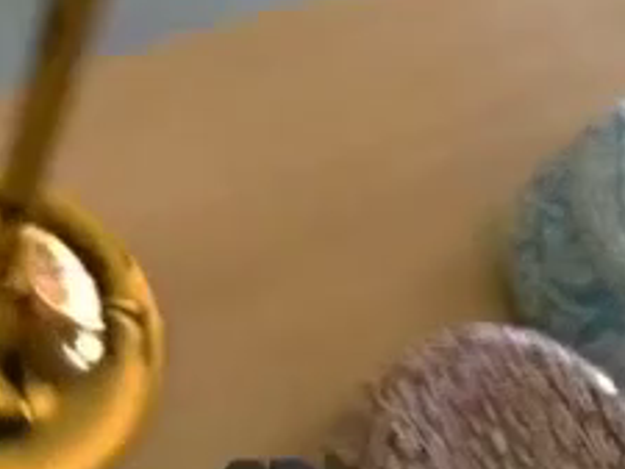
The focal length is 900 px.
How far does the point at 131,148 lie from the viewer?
0.624ft

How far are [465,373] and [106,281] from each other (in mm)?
65

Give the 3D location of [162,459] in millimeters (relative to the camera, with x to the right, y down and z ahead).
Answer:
(-27, 41, 158)

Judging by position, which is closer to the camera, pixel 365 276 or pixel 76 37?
pixel 76 37

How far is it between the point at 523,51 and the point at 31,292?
0.17 m

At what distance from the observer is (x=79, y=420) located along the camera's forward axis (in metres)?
0.15

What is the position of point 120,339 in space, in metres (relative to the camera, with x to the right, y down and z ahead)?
(-0.034, 0.019, 0.156)

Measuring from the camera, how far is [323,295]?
0.19 metres

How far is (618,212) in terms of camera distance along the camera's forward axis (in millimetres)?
190

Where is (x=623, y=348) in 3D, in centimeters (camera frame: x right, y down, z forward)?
(6.3, 2.4, 19.4)

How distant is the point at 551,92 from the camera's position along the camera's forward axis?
26.1 cm

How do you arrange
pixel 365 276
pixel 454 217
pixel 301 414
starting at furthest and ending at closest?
pixel 454 217
pixel 365 276
pixel 301 414

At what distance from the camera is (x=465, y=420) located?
0.15 m

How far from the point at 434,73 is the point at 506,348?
0.342 feet

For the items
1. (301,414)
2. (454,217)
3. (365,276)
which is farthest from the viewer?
(454,217)

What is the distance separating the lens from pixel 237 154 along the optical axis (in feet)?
0.66

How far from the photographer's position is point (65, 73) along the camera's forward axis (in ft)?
0.33

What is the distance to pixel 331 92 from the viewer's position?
0.737 feet

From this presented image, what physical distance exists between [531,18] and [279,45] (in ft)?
0.28

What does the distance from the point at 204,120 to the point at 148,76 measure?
0.62 inches

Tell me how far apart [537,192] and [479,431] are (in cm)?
7.6

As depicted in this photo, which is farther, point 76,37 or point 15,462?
point 15,462

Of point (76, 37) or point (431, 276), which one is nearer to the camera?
point (76, 37)
